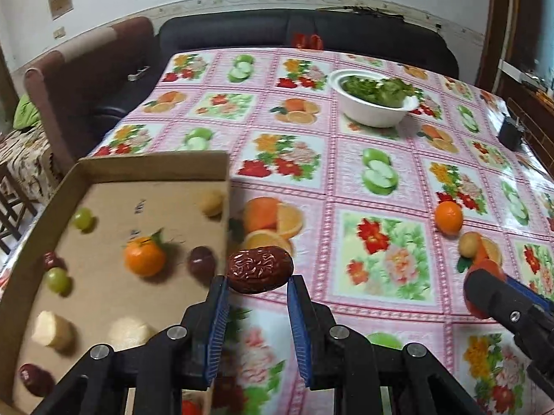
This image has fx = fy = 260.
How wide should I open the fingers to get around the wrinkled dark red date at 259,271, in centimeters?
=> ~2.1 centimeters
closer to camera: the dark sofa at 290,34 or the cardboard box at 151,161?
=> the cardboard box
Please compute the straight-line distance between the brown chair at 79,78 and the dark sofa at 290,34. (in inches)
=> ~44.7 inches
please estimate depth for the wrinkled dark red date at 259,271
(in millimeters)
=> ~118 millimeters
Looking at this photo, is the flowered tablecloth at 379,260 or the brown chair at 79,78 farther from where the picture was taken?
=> the brown chair
